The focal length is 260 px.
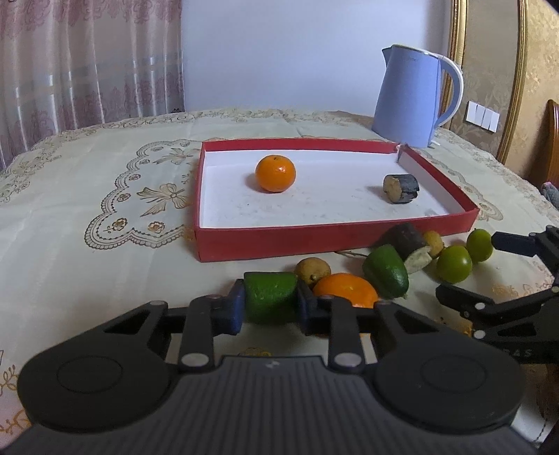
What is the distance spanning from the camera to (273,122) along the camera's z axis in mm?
534

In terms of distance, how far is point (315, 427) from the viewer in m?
0.04

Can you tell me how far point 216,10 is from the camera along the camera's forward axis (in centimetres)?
90.1

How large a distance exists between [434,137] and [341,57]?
1.930 feet

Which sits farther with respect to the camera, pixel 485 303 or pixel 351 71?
pixel 351 71

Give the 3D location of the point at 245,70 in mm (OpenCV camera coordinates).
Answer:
(-126, -709, 1065)

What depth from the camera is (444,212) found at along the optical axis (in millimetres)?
289

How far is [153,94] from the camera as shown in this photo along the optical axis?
105.0 centimetres

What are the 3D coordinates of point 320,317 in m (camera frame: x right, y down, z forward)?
(0.019, 0.038, 0.100)

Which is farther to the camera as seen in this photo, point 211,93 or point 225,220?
point 211,93

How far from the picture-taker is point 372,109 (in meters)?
1.04

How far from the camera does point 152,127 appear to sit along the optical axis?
482mm

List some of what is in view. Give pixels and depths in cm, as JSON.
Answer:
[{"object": "whole orange", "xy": [275, 173], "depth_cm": 27.2}, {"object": "pale blue kettle", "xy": [409, 102], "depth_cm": 46.9}, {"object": "red tray", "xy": [266, 242], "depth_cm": 19.7}, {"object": "cloth-covered bench", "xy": [87, 196], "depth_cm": 26.9}, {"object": "dark-skinned cane chunk", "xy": [402, 188], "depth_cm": 27.6}]

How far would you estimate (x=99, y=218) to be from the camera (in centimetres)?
23.6

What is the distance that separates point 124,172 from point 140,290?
224 mm

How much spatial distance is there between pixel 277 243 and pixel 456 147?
0.68 metres

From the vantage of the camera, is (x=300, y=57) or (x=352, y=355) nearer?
(x=352, y=355)

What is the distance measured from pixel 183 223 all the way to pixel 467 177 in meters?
0.51
